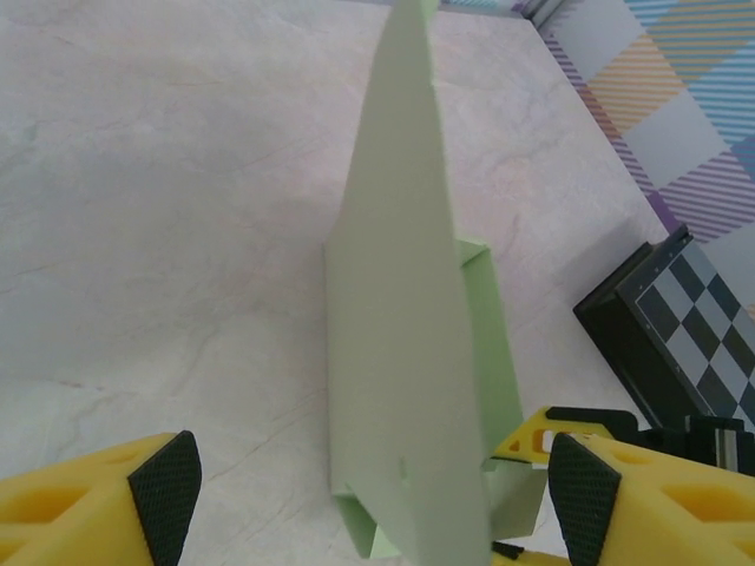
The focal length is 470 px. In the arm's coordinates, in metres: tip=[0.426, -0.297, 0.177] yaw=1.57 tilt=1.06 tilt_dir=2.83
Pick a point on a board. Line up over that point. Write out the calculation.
Board: pixel (684, 301)
Spot straight below the gripper: (214, 510)
Offset right in the picture ≈ 0.367 m
Offset up in the picture ≈ 0.173 m
Picture right, in the arm's axes = (cos(yaw), sin(yaw)) = (cos(1.57), sin(1.57)) = (0.001, 1.000)
Picture up, in the arm's axes = (-sin(yaw), cos(yaw)) = (-1.000, 0.001)
Move = offset right * picture right + offset up * picture up = 0.367 * (0.001, 1.000) + 0.173 * (-1.000, 0.001) = (-0.173, 0.367) m
New position = tip + move = (0.426, -0.297) + (-0.173, 0.367) = (0.253, 0.070) m
Distance to move = sqrt((-0.173)^2 + 0.367^2) = 0.406 m
Already lined up (within 0.02 m)? 0.406 >= 0.02, so no
